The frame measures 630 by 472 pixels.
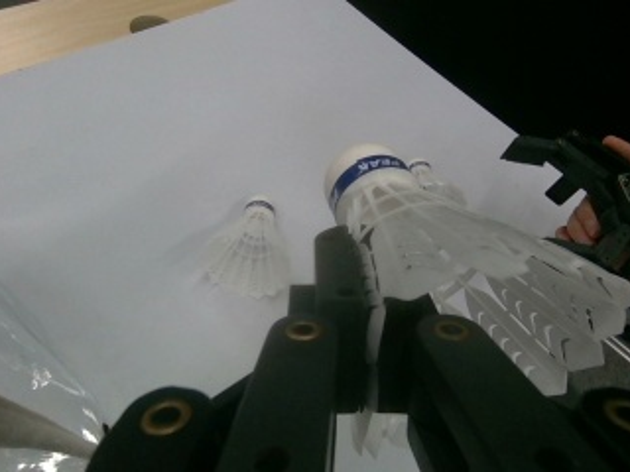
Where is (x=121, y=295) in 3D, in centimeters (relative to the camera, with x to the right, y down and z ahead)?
(-13.4, 4.2, 29.4)

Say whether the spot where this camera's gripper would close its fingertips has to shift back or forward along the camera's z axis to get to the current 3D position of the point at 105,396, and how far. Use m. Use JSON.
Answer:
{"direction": "forward", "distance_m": 0.147}

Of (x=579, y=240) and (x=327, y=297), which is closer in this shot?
(x=327, y=297)

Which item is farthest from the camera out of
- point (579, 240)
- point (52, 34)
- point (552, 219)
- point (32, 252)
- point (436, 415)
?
point (552, 219)

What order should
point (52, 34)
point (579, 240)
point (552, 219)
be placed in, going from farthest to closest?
point (552, 219) → point (52, 34) → point (579, 240)

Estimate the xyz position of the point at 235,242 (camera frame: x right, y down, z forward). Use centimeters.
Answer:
(-6.3, 0.5, 33.7)

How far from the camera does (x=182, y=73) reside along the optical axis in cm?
41.8

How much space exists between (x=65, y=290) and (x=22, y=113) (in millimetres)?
163

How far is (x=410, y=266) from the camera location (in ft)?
0.28

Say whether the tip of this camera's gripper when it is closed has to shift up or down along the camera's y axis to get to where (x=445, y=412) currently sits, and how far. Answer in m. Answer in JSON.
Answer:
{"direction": "down", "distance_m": 0.017}

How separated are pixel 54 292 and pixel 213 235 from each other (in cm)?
11.6

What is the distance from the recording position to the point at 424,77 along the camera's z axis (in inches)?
21.18

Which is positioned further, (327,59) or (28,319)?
(327,59)

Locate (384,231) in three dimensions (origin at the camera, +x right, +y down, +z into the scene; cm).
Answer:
(1.6, -0.1, 9.6)

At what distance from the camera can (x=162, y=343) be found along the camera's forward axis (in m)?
0.29

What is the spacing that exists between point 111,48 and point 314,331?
43.3 cm

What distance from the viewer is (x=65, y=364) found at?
0.861ft

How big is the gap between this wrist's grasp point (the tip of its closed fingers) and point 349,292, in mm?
32

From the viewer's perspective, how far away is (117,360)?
10.75 inches

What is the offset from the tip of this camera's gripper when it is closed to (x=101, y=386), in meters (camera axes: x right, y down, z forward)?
(-0.141, 0.086, 0.149)

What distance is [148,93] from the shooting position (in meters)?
0.39

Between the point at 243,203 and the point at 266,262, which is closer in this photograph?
the point at 266,262

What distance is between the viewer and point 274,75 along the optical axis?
457 millimetres

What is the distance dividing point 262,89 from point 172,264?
22.0 cm

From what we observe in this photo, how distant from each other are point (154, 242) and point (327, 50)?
0.32 m

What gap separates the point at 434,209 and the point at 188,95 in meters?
0.36

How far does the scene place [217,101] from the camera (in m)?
0.41
